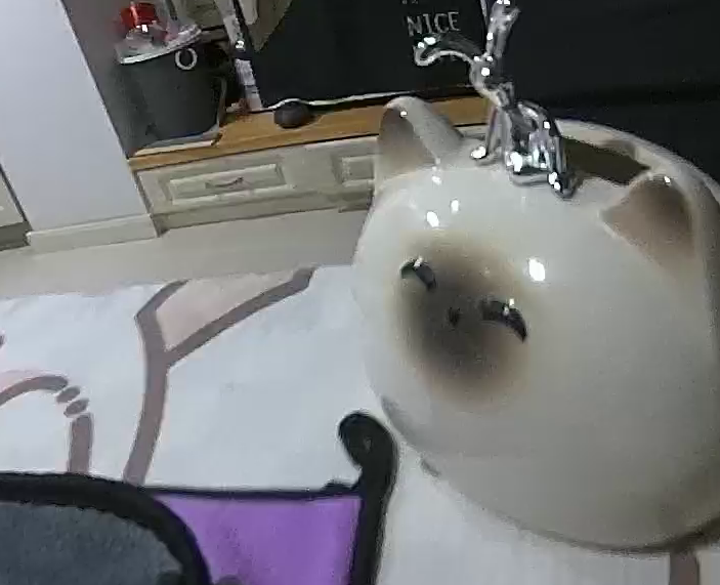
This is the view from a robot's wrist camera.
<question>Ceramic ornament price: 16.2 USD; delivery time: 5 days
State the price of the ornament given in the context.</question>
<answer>16.2 USD</answer>
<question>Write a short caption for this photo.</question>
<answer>Round ceramic cat with a silver figurine</answer>
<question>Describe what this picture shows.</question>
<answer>A round, glossy cream cat figure with a brown face and closed eyes sits on a white surface with brown line patterns, with a shiny silver figurine on top of it and a low cabinet with drawers in the background.</answer>
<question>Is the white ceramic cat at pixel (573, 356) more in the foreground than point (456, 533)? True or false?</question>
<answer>True</answer>
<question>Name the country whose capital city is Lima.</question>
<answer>Peru</answer>
